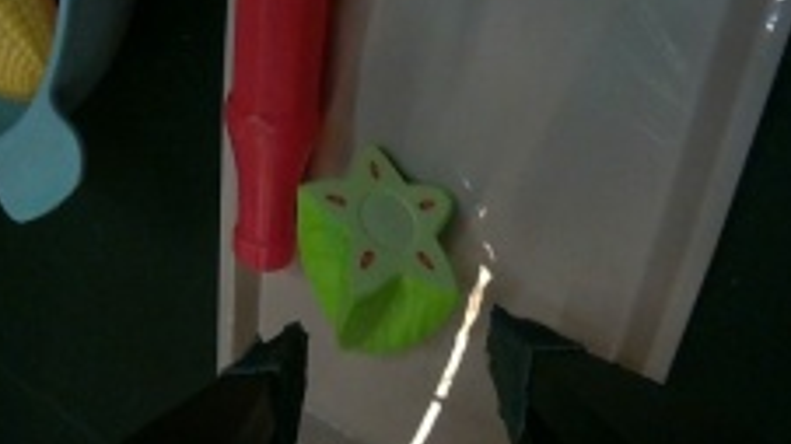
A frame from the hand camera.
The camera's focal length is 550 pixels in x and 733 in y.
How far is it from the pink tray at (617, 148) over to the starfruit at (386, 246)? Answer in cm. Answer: About 6.8cm apart.
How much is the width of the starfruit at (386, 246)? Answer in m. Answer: Around 0.042m across.
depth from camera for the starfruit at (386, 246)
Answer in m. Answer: I'd say 0.158m.
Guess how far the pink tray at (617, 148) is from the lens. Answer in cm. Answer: Somewhere near 15.3cm.
